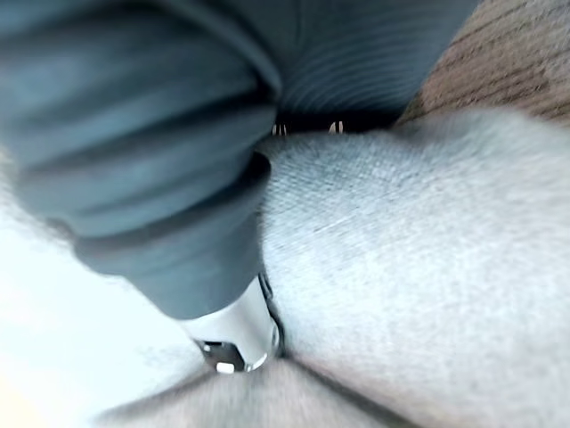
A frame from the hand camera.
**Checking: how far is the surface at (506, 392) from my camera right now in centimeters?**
8.4 cm

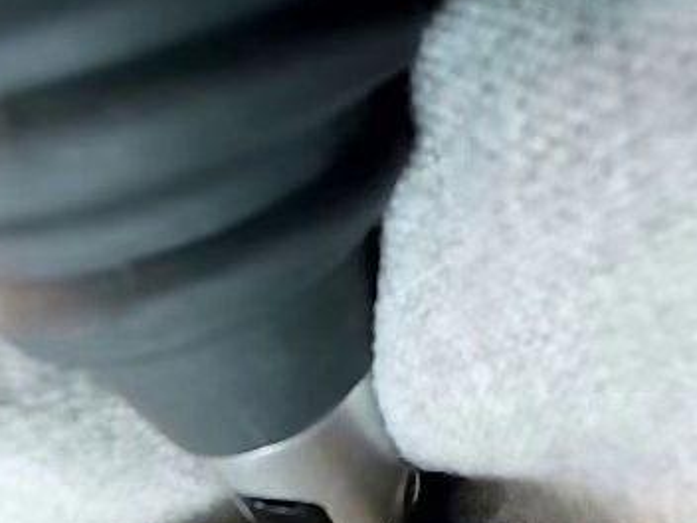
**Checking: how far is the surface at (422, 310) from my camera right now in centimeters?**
6.1 cm

